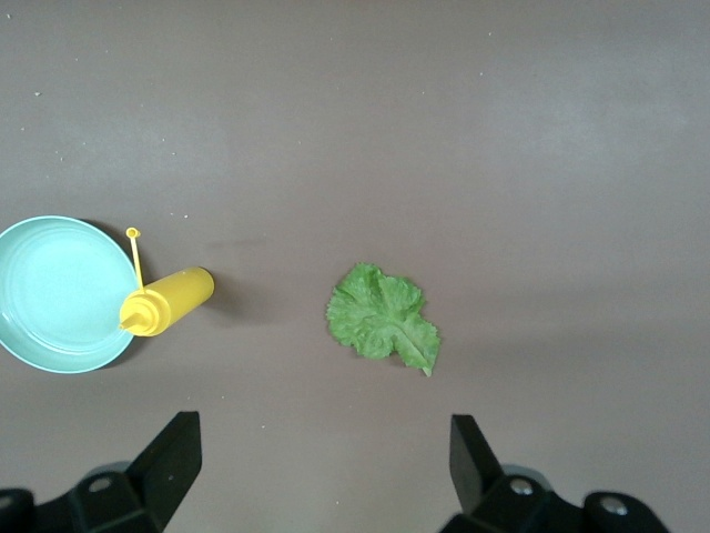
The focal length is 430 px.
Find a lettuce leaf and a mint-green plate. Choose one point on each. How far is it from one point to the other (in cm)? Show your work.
Lettuce leaf: at (373, 317), depth ~ 54.3 cm
Mint-green plate: at (68, 278), depth ~ 53.8 cm
Difference in the image plane ~ 38.9 cm
Depth difference = 54.3 - 53.8 = 0.5 cm
Distance = sqrt(difference in the image plane**2 + depth difference**2) = sqrt(38.9**2 + 0.5**2) = 38.9 cm
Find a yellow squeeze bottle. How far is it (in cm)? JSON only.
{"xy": [159, 304], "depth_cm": 40.6}
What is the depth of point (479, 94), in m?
0.513
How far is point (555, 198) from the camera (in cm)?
53.3
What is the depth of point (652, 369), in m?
0.567
